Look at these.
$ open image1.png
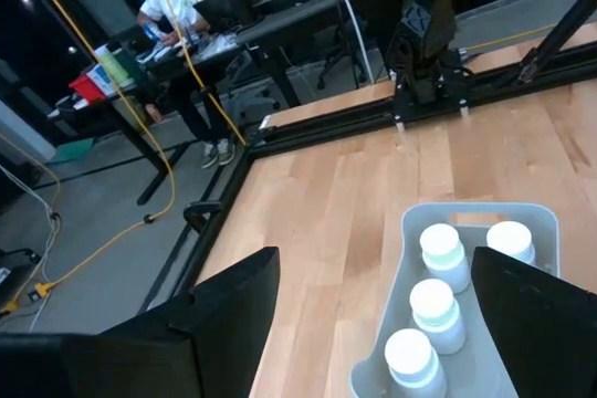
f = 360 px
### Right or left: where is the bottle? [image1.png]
right

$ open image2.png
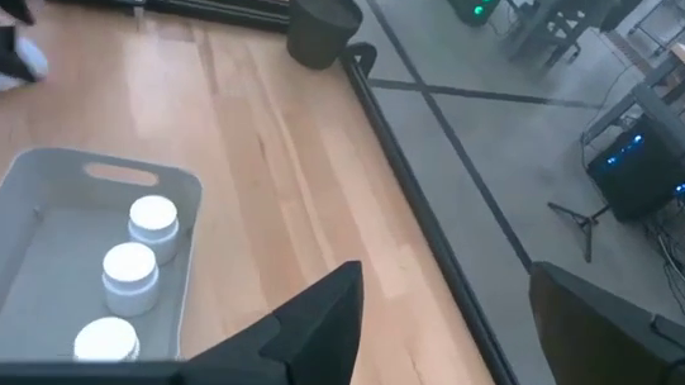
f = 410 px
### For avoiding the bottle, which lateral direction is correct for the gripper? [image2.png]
right

